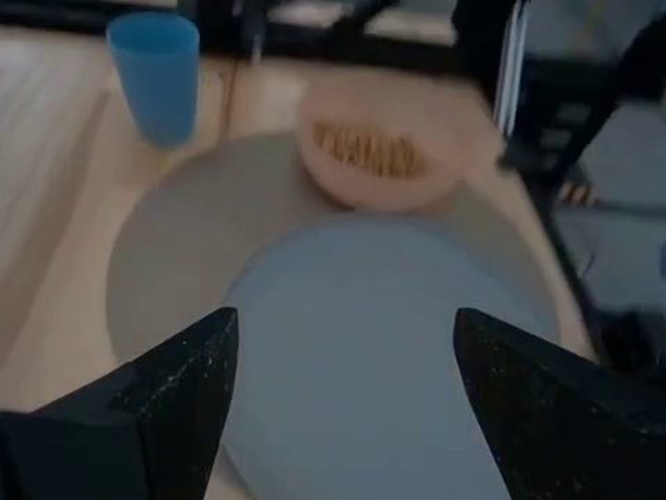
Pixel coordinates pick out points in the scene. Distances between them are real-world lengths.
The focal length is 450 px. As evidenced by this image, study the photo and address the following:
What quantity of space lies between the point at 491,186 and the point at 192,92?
0.322 meters

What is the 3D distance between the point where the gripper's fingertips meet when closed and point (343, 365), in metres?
0.226

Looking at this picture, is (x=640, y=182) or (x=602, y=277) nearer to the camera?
(x=602, y=277)

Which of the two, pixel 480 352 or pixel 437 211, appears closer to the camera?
pixel 480 352

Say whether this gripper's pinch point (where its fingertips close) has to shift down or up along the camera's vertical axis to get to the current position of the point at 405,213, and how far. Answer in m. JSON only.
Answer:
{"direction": "up", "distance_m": 0.055}

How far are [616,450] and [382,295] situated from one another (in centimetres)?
30.9

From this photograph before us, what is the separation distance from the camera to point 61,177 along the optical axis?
15.80 inches

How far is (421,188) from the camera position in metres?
0.392

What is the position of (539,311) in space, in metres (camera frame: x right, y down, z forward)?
(0.175, 0.053, 0.387)

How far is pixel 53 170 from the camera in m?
0.405

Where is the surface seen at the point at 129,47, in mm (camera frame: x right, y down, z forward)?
(-185, -184, 401)

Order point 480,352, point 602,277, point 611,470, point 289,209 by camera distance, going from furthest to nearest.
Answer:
1. point 602,277
2. point 289,209
3. point 480,352
4. point 611,470

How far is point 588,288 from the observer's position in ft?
1.355

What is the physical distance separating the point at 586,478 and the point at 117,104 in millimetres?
530

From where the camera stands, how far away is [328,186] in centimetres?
41.2

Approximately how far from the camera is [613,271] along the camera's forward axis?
1.626 m

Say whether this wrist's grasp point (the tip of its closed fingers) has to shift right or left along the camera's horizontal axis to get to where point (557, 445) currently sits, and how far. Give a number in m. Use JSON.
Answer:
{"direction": "right", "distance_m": 0.030}

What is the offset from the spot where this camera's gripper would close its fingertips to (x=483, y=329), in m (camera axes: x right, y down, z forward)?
(0.026, -0.004, -0.016)

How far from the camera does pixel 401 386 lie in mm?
325

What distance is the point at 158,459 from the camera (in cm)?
6.2

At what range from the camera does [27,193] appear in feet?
1.253

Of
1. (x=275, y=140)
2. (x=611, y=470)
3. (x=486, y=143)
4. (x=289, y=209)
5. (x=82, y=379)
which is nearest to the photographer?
(x=611, y=470)

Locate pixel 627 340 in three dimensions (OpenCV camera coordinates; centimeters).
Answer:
(22.4, 6.9, 34.8)

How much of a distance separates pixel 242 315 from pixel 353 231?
127 mm

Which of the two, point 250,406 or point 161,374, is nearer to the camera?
point 161,374

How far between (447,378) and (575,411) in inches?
11.06

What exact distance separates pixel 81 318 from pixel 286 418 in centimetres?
16.7
